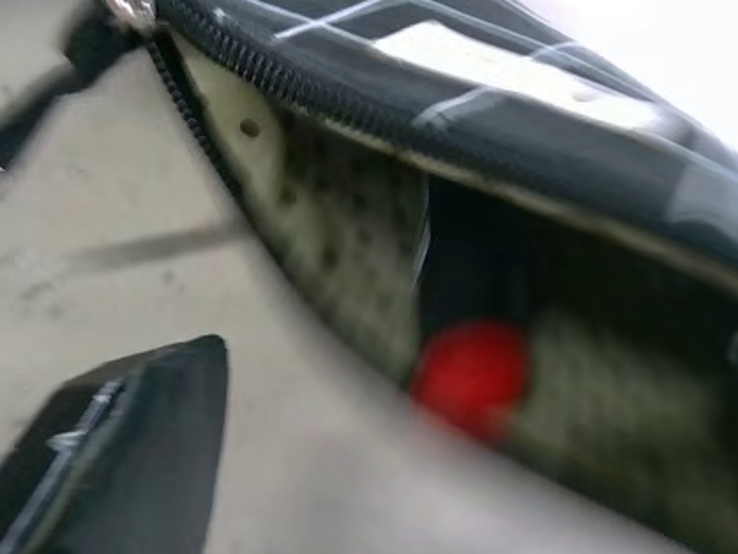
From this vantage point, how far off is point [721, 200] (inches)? 3.2 in.
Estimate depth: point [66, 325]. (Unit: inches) 6.6 in.
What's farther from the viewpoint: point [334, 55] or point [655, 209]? Point [334, 55].
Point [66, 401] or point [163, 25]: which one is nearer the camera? Point [66, 401].
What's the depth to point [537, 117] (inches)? 3.5 in.
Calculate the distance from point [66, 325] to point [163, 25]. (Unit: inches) 3.5 in.
